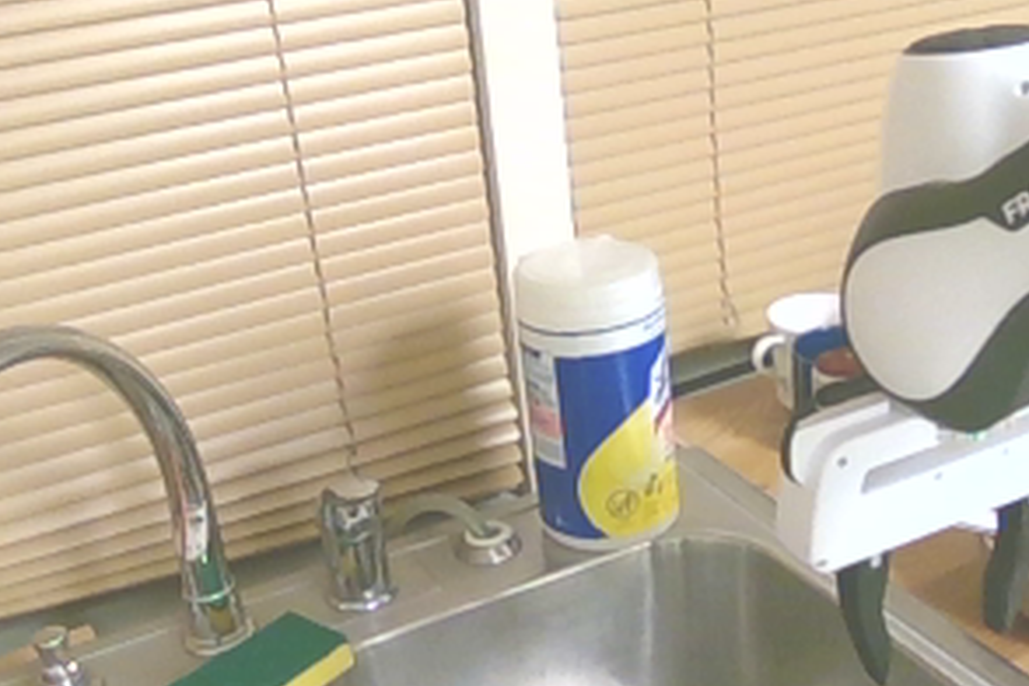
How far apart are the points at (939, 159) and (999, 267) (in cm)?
13.4
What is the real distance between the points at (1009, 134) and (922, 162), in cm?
4.1
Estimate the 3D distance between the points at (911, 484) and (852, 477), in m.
0.040
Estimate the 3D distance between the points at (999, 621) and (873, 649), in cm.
9.3
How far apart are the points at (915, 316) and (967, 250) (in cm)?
3.4
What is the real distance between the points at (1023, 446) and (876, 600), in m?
0.112
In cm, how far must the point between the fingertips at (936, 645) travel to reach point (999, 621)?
4.1
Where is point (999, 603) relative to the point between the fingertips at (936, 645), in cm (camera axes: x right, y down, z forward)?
3.7, -2.3, 0.5
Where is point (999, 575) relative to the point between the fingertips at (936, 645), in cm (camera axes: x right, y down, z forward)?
3.6, -4.0, -0.1
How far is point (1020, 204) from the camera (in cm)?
48.8
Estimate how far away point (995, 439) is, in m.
0.719
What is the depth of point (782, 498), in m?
0.699
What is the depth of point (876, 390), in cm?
68.2
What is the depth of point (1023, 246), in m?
0.491
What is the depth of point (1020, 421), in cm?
72.3
